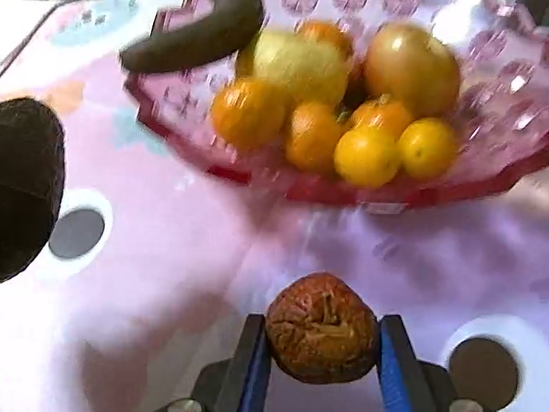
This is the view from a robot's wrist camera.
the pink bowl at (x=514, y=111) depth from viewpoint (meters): 0.250
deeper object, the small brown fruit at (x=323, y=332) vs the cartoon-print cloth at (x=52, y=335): cartoon-print cloth
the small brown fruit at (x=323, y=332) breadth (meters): 0.028
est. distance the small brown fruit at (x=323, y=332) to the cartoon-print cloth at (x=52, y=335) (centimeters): 17.9
